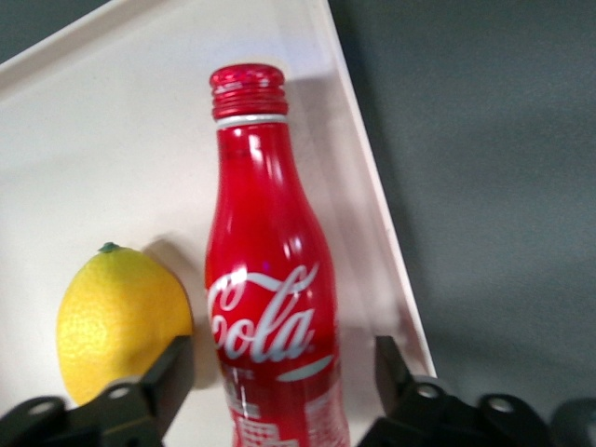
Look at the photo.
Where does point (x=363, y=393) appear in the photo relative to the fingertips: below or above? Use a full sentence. In the photo, point (x=363, y=393) is below the fingertips.
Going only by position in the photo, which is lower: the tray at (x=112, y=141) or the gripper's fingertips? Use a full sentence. The gripper's fingertips are lower in the photo.
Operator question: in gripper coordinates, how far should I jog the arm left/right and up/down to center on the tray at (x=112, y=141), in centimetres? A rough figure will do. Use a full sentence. In the tool frame, pointing the fingers straight at the tray at (x=112, y=141) calls for a shift of 9cm to the left and 9cm up.
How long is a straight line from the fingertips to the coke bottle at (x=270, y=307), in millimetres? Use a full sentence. The distance separating the coke bottle at (x=270, y=307) from the fingertips is 39mm.
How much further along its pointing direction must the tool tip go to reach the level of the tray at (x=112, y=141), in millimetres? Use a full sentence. The fingertips would draw level with the tray at (x=112, y=141) after a forward move of 41mm.
